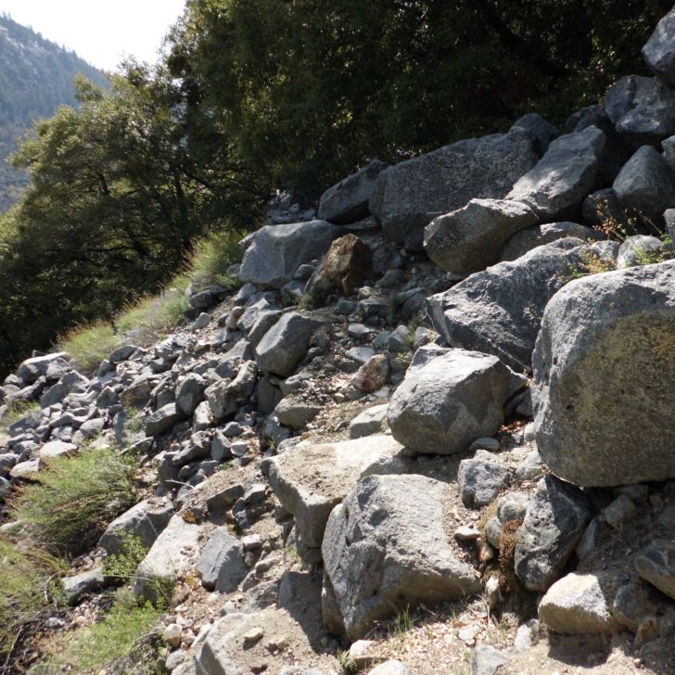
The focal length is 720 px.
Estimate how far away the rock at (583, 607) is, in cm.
269.1
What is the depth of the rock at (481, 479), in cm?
366.4
